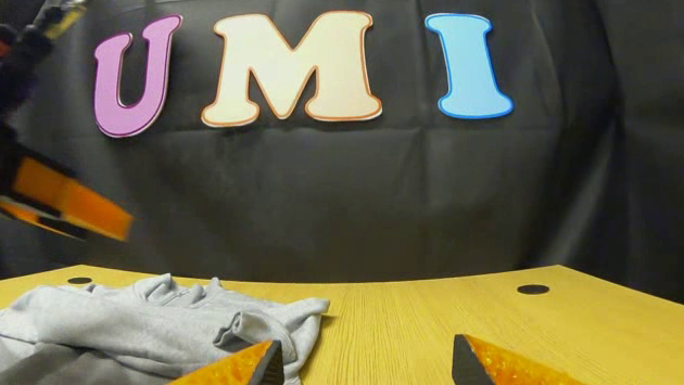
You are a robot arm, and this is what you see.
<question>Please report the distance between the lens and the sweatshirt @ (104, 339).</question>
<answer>27.7 cm from the camera.</answer>
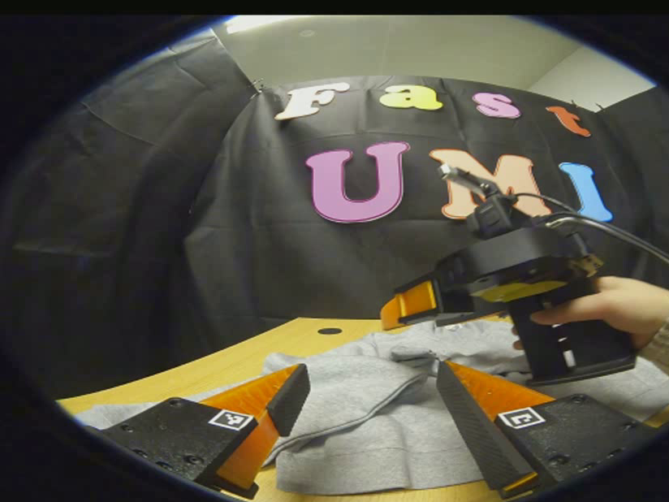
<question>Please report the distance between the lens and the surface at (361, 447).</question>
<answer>11.8 cm from the camera.</answer>
